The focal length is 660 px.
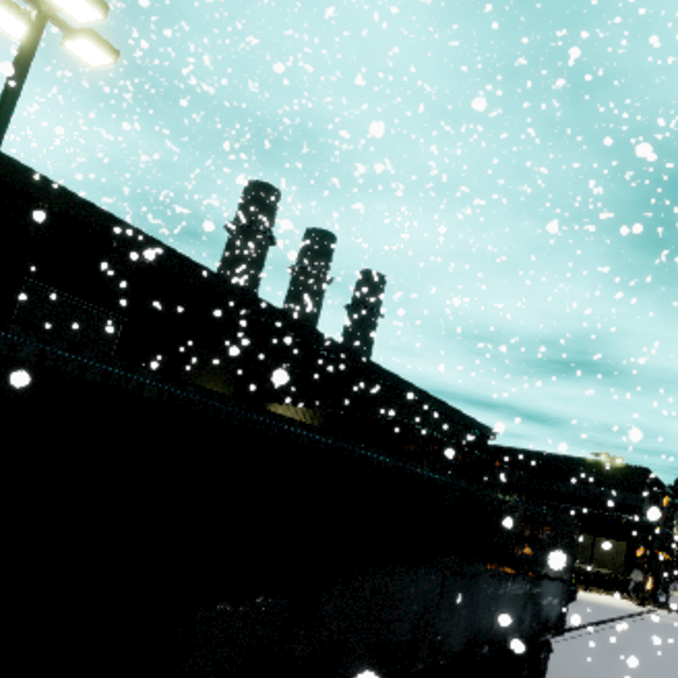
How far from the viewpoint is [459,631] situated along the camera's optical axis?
10271 mm

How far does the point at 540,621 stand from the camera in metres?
13.6

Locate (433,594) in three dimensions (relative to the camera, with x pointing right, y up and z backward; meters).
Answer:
(1.45, -3.83, -9.43)

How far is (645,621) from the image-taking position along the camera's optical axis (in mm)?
34494

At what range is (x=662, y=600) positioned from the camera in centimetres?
5209

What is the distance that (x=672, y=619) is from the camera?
39151 millimetres

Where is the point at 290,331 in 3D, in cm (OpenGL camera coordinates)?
(-191, 11, -3137)

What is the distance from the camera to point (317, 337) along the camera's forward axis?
32948mm

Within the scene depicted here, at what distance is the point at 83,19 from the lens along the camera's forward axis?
11883 mm

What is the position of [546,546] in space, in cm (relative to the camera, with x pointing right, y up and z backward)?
(461, -461, -1363)

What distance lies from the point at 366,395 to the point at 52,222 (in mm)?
19300

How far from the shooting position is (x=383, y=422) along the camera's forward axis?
2593 centimetres

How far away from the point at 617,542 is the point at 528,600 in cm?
4202

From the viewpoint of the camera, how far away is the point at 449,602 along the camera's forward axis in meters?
9.90
